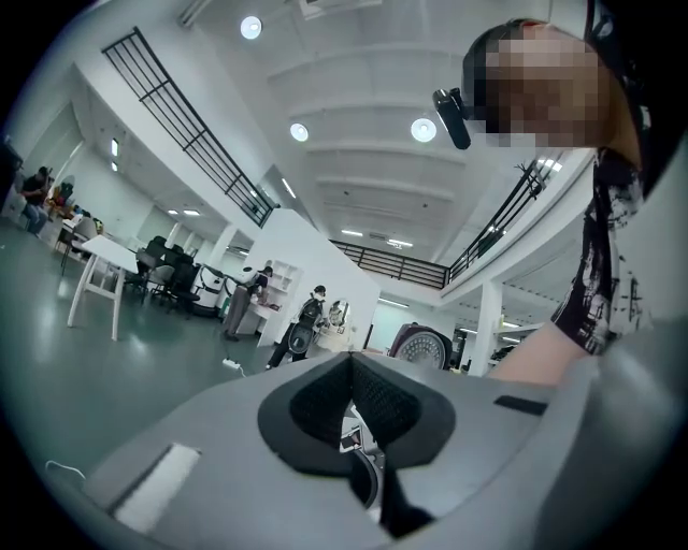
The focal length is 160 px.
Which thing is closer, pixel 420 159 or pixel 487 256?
pixel 487 256

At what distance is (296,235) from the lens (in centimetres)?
417.0

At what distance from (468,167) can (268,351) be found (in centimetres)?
718.3

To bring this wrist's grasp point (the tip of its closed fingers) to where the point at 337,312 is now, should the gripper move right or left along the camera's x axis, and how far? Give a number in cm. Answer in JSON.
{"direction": "left", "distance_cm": 19.3}

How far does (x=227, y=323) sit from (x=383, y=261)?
15.496 feet

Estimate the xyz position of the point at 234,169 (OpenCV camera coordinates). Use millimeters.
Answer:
(-2989, -2811, 3440)

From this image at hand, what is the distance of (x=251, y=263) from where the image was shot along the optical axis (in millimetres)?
4182

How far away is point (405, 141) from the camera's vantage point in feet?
12.786

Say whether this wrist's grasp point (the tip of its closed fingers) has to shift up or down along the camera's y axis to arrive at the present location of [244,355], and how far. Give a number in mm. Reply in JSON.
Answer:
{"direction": "down", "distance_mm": 1288}

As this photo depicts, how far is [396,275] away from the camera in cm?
521.8

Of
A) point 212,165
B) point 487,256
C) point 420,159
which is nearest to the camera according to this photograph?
point 487,256

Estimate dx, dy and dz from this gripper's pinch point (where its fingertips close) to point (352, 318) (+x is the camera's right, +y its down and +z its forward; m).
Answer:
(0.122, 0.888, 3.177)

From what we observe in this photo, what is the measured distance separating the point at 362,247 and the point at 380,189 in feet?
8.381

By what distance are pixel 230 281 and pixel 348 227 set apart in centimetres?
661.5

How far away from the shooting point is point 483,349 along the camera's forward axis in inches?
70.79

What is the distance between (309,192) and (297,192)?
0.728m

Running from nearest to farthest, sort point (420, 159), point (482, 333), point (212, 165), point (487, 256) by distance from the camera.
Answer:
1. point (482, 333)
2. point (487, 256)
3. point (212, 165)
4. point (420, 159)

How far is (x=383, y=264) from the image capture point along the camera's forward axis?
537.0cm

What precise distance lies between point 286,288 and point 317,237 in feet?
4.805

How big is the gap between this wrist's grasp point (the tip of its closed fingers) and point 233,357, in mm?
2794

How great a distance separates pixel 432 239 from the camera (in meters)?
7.167

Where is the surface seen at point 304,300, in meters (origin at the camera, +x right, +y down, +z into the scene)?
(-0.923, 0.613, 3.569)

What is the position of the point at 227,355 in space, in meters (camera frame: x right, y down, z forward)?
(-1.743, 1.211, 1.935)

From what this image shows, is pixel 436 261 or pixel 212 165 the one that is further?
pixel 436 261

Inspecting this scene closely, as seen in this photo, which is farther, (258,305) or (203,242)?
(203,242)

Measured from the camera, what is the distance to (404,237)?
25.896 ft

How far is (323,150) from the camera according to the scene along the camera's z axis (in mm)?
5106
